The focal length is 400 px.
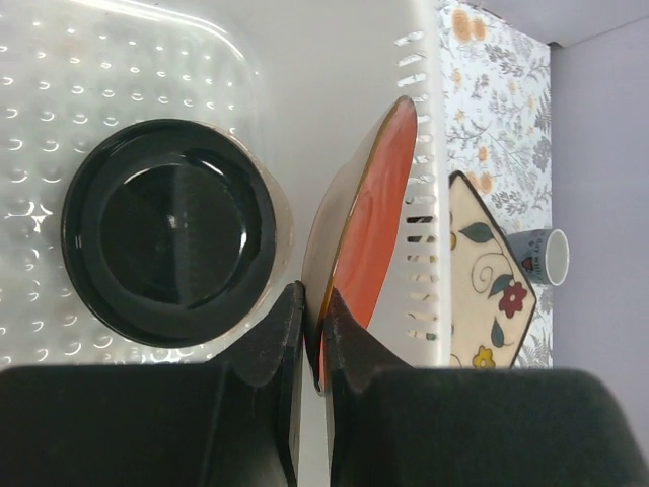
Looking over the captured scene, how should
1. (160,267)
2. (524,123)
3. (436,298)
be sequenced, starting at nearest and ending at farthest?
(436,298) → (160,267) → (524,123)

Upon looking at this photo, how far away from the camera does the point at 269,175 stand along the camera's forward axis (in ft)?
1.028

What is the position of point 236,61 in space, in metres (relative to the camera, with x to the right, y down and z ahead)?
(-0.063, -0.146, 0.311)

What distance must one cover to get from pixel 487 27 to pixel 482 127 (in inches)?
5.35

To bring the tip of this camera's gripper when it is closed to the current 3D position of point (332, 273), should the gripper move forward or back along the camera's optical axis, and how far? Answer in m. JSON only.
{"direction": "back", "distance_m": 0.030}

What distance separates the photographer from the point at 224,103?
0.307m

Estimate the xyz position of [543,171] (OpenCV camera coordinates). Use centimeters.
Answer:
(36.7, -12.2, 64.0)

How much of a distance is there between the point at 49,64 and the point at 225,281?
173 mm

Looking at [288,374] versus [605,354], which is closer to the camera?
[288,374]

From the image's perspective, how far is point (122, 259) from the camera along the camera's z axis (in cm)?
24.1

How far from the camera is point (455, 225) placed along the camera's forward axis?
0.370 m

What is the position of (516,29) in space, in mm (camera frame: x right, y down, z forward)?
(295, -320, 579)

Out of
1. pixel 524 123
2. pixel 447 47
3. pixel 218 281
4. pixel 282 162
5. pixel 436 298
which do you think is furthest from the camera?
pixel 524 123

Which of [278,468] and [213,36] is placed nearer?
[278,468]

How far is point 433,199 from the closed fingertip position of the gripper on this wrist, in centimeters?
11.8

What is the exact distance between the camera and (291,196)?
0.316 metres

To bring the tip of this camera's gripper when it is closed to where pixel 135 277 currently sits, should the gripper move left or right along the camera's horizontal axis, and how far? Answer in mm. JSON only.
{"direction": "left", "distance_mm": 111}

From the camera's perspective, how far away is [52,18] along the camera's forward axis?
23.8cm

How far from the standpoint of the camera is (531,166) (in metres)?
0.614

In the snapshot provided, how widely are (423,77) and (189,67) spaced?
0.171 m

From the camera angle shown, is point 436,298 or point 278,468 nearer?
point 278,468

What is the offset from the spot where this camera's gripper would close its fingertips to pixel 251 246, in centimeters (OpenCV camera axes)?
(-4.7, -1.9, 14.9)

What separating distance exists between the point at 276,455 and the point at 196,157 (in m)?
0.234

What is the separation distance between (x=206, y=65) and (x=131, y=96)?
0.207 feet

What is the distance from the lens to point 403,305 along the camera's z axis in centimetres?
24.9

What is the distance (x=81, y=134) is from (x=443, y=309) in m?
0.250

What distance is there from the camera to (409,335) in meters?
0.247
